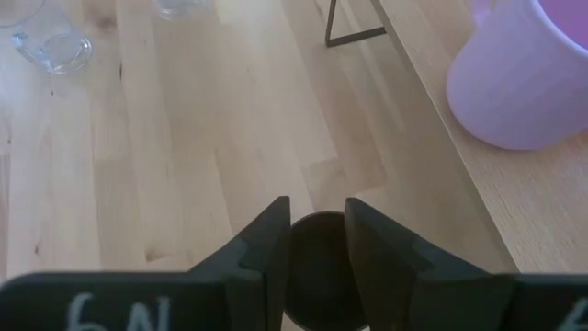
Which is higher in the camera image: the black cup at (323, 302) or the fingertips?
The fingertips are higher in the camera image.
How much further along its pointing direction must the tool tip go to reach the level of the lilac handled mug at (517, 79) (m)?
Something like 0.052 meters.
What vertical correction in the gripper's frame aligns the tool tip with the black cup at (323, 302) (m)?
The up/down move of the end effector in its own frame that lines it up with the black cup at (323, 302) is 0.084 meters down.
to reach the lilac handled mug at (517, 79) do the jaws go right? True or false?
True
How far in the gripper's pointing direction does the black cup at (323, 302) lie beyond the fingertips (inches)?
About 1.7 inches, forward only.
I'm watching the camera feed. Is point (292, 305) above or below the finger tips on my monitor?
Point (292, 305) appears below the finger tips in the 2D image.
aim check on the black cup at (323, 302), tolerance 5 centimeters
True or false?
False
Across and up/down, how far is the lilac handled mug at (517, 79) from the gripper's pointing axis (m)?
Shift 0.097 meters to the right and 0.045 meters up.
